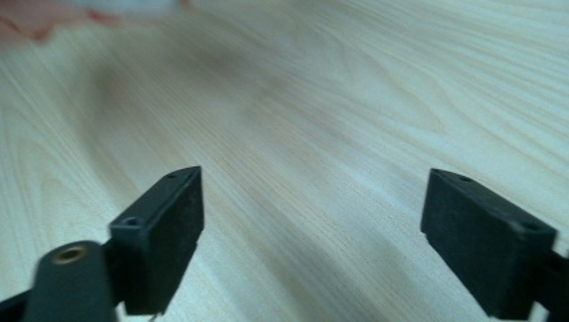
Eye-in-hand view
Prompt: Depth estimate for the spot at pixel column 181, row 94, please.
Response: Around 7.3 inches

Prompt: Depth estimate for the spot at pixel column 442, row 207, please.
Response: Around 3.4 inches

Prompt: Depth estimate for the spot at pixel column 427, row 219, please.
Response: Around 3.7 inches

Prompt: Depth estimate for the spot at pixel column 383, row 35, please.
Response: Around 7.4 inches

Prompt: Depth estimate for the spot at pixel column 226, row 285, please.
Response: Around 5.0 inches

